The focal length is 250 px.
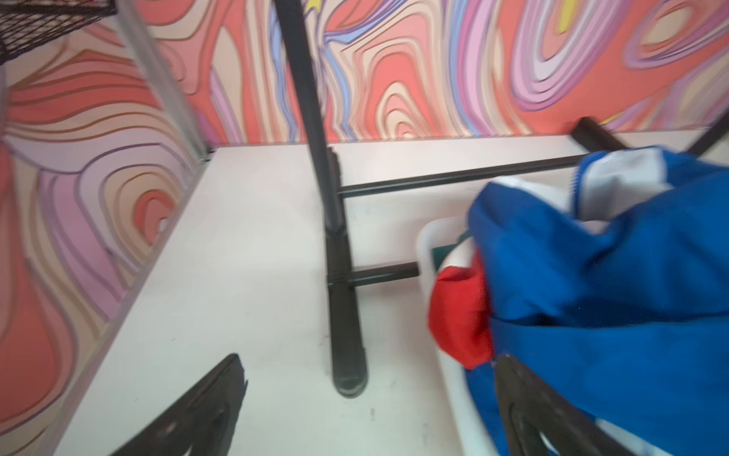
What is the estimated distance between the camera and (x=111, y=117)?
396mm

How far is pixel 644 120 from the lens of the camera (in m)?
0.591

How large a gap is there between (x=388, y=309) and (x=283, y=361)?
0.462 feet

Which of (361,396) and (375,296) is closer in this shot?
(361,396)

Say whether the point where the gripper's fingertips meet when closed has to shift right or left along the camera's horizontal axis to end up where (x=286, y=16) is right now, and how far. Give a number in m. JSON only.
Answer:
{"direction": "left", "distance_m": 0.054}

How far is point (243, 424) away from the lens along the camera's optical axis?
0.881 ft

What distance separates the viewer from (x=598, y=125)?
52.2cm

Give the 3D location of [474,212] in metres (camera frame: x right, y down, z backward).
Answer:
(0.100, -0.010, -0.235)

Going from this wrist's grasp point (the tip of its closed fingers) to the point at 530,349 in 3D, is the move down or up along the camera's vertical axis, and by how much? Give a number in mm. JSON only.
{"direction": "down", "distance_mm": 19}

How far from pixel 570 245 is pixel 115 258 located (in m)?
0.572

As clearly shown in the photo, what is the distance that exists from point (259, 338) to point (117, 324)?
0.666 ft

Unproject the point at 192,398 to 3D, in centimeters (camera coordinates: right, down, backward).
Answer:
(-4.9, 4.6, -7.2)

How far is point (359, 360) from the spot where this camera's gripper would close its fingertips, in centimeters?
19.6

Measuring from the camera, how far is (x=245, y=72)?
1.627ft

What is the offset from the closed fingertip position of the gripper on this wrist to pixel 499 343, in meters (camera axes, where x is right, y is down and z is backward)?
(0.086, 0.021, -0.069)

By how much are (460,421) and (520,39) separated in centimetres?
58.7

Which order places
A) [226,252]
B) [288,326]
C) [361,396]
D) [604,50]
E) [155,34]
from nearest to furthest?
[361,396], [288,326], [226,252], [155,34], [604,50]

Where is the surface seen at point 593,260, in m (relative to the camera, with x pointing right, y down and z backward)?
(0.150, 0.022, -0.168)

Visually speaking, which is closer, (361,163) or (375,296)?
(375,296)

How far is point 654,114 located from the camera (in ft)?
1.910

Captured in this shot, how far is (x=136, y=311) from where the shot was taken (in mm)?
345

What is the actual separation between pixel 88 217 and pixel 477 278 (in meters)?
0.503

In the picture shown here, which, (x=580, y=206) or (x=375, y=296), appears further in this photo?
(x=375, y=296)

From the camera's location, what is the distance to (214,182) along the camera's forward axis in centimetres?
49.6

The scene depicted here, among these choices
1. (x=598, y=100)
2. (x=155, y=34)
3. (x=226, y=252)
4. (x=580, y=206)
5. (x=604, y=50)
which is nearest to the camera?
(x=580, y=206)

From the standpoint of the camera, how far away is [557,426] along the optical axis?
0.214ft

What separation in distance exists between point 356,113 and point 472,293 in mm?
478
